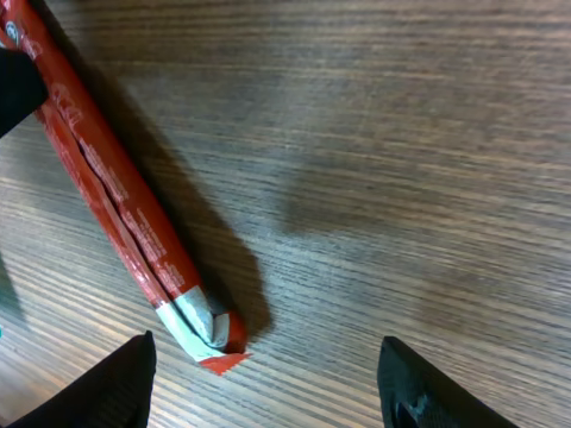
Moving straight along its axis, the tool tip reaches the level of the red packet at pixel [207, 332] after 2 centimeters.
For alignment with the red packet, the direction of travel is left.
